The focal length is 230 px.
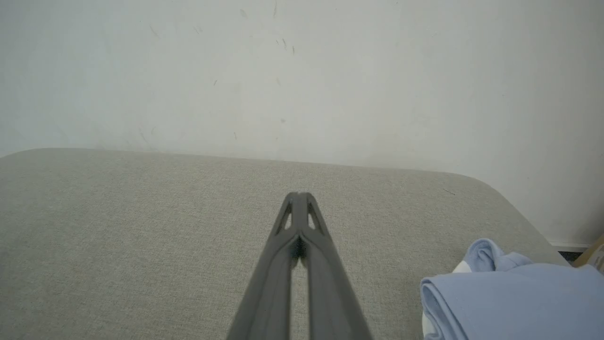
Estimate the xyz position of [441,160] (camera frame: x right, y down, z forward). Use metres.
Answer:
(0.350, -0.022, 0.575)

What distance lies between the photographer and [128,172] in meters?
0.399

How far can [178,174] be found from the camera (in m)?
0.400

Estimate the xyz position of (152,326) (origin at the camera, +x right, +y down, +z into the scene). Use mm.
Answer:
(-130, 138, 198)

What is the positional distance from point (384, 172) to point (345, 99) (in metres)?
0.189

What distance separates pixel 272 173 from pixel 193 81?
1.019 ft

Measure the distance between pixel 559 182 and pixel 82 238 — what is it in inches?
38.82

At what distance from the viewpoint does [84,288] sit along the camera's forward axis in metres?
0.219

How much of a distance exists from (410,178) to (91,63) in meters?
0.765

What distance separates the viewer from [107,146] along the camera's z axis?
0.683 meters

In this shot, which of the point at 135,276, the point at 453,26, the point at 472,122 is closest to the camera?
the point at 135,276

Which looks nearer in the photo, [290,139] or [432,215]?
[432,215]

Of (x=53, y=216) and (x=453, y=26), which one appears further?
(x=453, y=26)

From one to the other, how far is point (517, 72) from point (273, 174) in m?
0.528

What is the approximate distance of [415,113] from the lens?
0.520m

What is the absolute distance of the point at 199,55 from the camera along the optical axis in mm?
497

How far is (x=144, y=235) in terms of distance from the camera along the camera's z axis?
0.276 metres

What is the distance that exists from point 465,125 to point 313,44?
0.386 metres

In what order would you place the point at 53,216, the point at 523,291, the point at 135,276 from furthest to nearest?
1. the point at 53,216
2. the point at 135,276
3. the point at 523,291

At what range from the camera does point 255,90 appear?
0.530 metres

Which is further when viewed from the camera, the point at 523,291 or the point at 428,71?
the point at 428,71

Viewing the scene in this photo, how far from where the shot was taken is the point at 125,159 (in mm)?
442

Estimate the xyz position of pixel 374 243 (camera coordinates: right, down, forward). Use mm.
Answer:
(89, 90, 281)
